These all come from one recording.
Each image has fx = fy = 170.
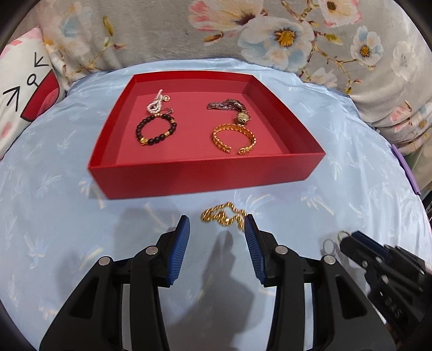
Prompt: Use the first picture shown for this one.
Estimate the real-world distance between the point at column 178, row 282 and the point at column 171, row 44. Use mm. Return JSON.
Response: {"value_mm": 492}

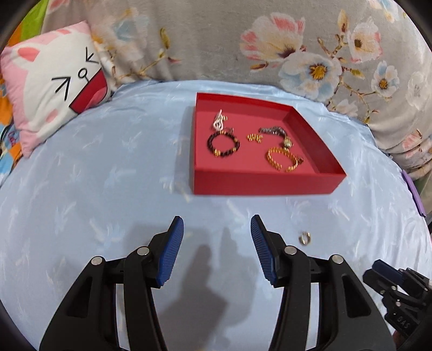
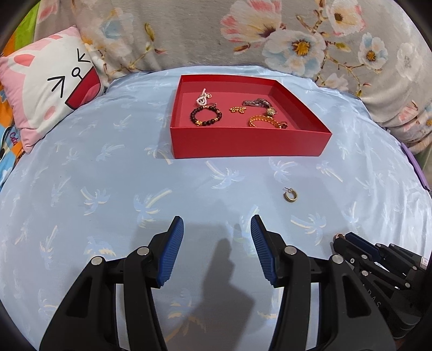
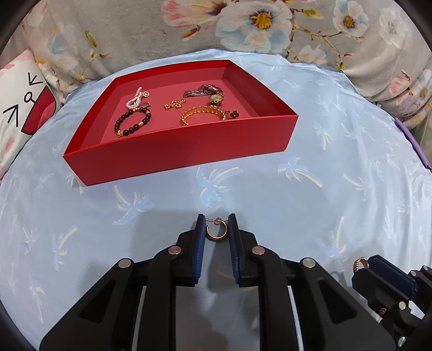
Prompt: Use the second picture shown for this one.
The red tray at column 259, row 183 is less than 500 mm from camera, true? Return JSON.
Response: {"value": true}

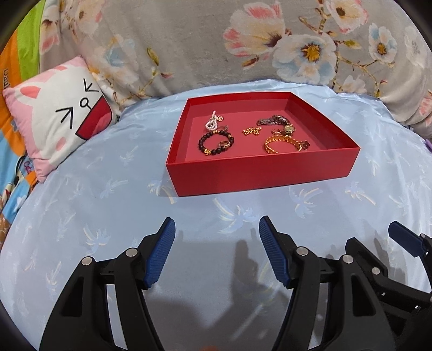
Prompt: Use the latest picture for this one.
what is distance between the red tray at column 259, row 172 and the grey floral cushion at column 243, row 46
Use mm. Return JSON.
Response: {"value_mm": 406}

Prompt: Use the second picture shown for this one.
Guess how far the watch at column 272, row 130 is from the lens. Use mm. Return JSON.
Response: {"value_mm": 334}

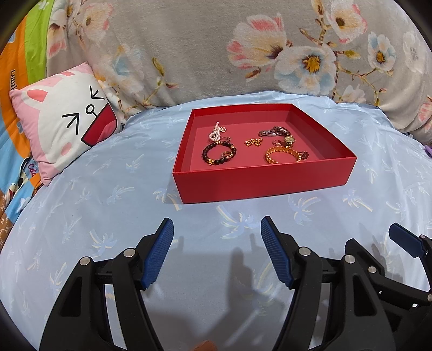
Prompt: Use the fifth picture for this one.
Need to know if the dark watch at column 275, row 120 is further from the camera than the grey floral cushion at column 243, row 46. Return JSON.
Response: {"value": false}

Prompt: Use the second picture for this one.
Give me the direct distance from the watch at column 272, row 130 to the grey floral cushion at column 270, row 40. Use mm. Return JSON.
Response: {"value_mm": 280}

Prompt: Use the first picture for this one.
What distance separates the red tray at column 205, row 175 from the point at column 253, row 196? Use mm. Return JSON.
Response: {"value_mm": 60}

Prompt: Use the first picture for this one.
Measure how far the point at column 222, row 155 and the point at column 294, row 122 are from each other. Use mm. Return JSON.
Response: {"value_mm": 113}

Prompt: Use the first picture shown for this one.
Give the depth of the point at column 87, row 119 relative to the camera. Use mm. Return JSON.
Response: {"value_mm": 222}

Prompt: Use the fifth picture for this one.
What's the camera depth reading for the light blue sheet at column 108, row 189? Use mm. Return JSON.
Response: {"value_mm": 214}

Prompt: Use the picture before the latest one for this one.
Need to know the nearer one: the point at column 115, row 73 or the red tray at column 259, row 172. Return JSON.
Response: {"value": "red tray at column 259, row 172"}

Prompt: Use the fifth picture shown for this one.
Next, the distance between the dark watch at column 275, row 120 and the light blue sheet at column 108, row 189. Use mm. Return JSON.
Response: {"value_mm": 321}

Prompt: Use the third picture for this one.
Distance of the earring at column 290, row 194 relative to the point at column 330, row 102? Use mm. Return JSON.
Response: {"value_mm": 414}

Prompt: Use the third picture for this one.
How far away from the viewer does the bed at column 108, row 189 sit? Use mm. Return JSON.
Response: {"value_mm": 175}

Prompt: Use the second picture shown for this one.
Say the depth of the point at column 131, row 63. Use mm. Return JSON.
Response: {"value_mm": 393}

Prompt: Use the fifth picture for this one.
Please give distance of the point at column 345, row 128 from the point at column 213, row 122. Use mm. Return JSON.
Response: {"value_mm": 288}

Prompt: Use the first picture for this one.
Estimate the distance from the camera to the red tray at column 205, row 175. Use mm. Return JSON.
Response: {"value_mm": 144}

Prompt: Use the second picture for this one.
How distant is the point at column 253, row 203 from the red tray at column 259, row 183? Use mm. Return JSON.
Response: {"value_mm": 30}

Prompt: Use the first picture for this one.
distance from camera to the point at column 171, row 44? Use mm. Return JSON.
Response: {"value_mm": 328}

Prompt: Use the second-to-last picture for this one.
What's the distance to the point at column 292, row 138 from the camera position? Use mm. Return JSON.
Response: {"value_mm": 264}

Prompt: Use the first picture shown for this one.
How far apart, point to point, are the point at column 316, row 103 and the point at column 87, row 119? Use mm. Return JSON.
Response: {"value_mm": 516}

